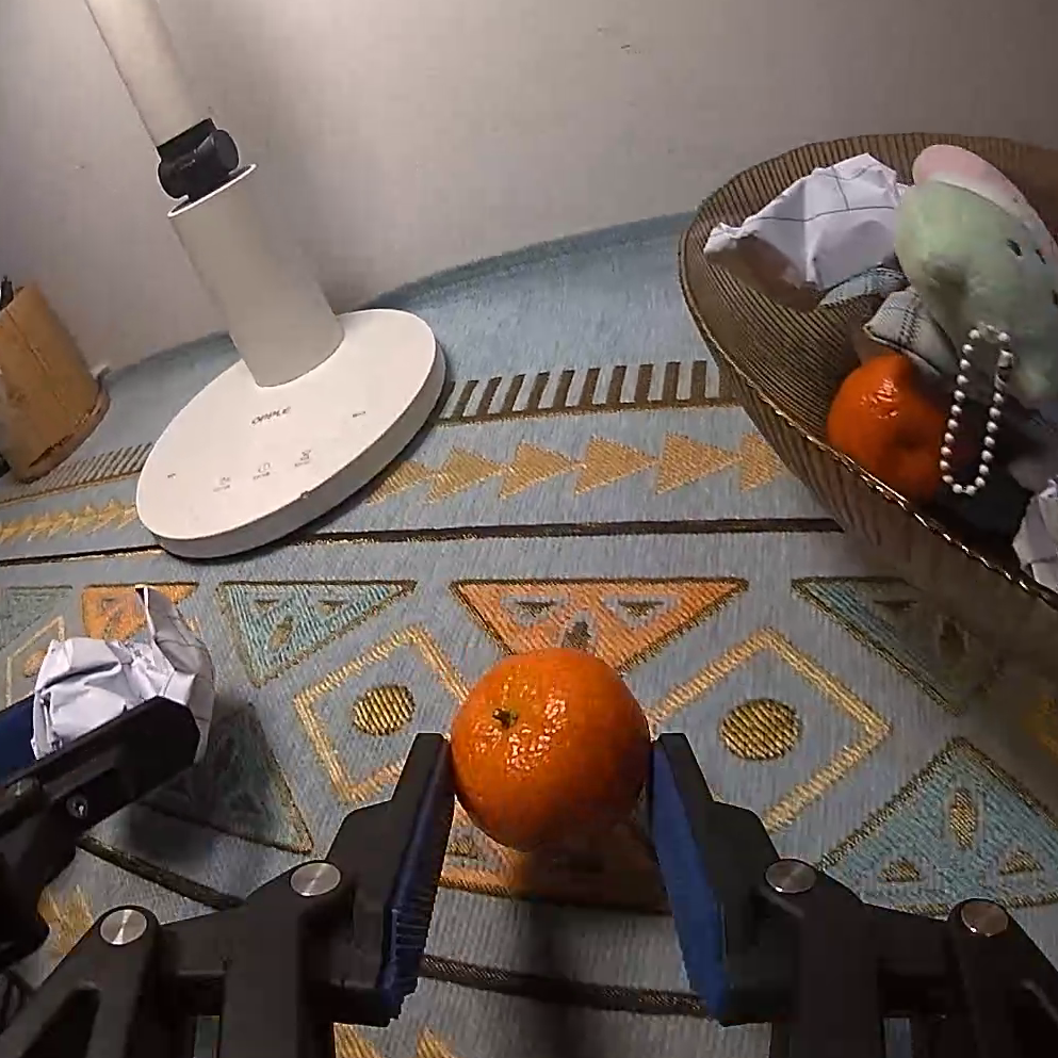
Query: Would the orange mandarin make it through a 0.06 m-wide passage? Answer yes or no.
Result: yes
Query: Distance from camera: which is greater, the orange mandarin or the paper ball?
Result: the paper ball
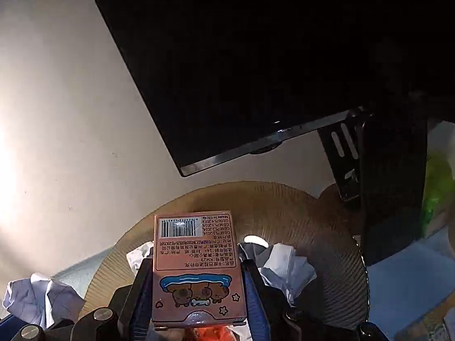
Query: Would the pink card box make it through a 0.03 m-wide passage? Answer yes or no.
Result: no
